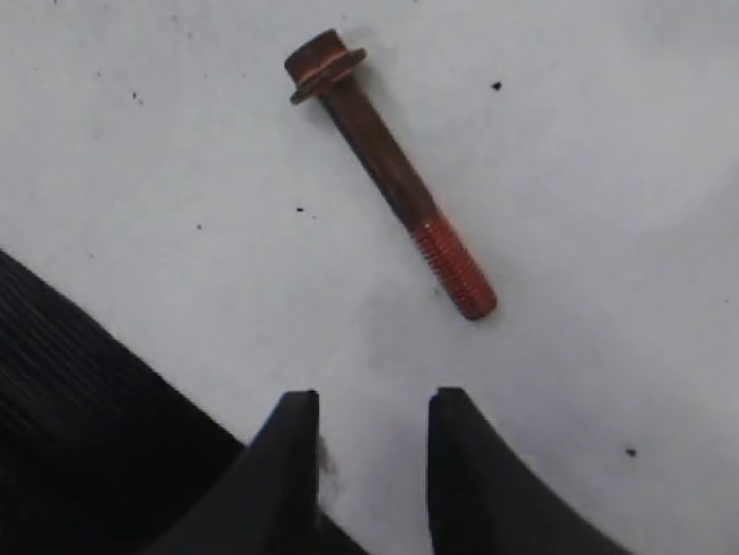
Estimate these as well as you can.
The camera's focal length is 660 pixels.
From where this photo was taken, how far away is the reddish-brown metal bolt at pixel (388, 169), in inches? 6.1 in
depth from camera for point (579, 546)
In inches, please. 2.7 in
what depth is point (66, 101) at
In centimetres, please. 17.5 cm
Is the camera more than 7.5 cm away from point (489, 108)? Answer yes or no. yes
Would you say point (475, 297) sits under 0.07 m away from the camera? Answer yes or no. no
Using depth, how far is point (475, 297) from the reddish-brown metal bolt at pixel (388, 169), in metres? 0.038 m
